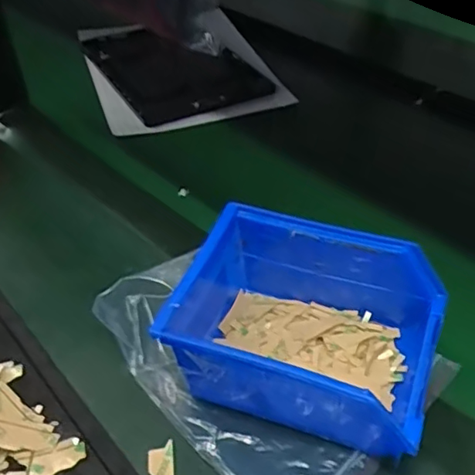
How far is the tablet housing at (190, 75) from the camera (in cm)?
72.4
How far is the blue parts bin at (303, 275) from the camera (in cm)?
33.1
